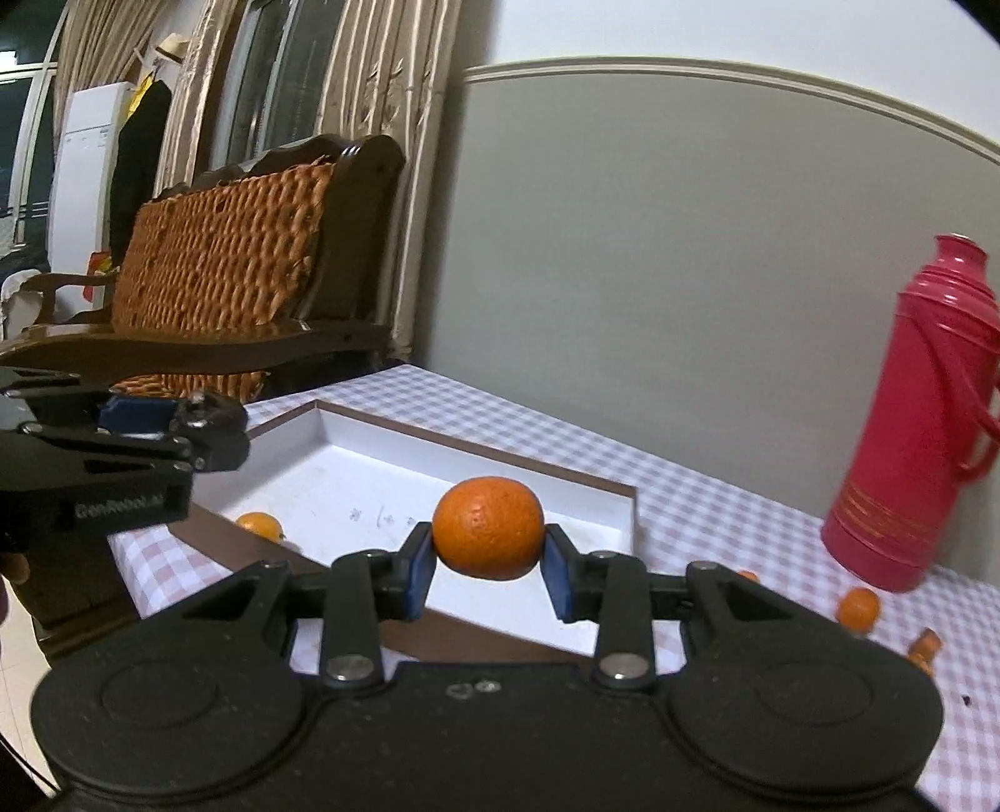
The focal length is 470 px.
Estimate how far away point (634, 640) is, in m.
0.064
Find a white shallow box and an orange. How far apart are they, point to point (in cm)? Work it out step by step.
White shallow box: at (345, 480), depth ~ 41.4 cm
Orange: at (487, 528), depth ~ 13.1 cm
Difference across the image ~ 13.3 cm
Depth difference = 41.4 - 13.1 = 28.3 cm
Straight-line distance = sqrt(difference across the image**2 + depth difference**2) = sqrt(13.3**2 + 28.3**2) = 31.3 cm
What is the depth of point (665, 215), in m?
0.554
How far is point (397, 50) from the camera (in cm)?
66.8
